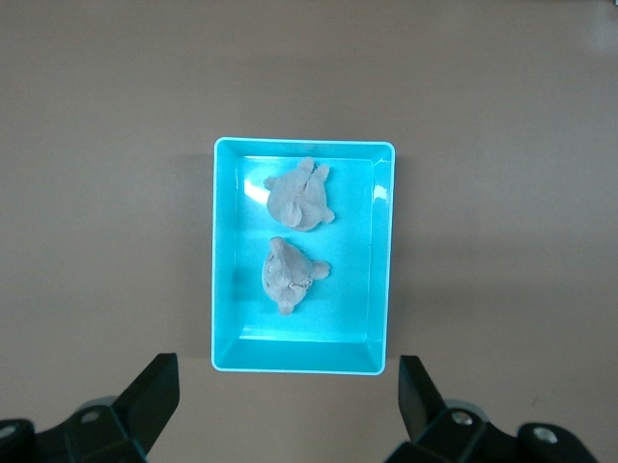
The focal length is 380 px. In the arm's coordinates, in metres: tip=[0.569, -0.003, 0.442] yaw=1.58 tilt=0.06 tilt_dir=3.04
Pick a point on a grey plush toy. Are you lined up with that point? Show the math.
Grey plush toy: at (288, 274)
Where the gripper would land: (304, 270)
Error right in the image ≈ -0.022 m
Error up in the image ≈ -0.002 m
Image right, in the arm's axes = (cos(yaw), sin(yaw)) = (cos(1.58), sin(1.58)) = (-0.009, 1.000)
Image up, in the arm's axes = (-sin(yaw), cos(yaw)) = (-1.000, -0.009)
Move = error right * image right + error up * image up = -0.022 * (-0.009, 1.000) + (-0.002) * (-1.000, -0.009) = (0.002, -0.022) m
New position = tip + move = (0.569, -0.003) + (0.002, -0.022) = (0.571, -0.025) m
Length of the move = sqrt(0.002^2 + (-0.022)^2) = 0.022 m
Lined up (within 0.02 m)? 0.022 >= 0.02, so no
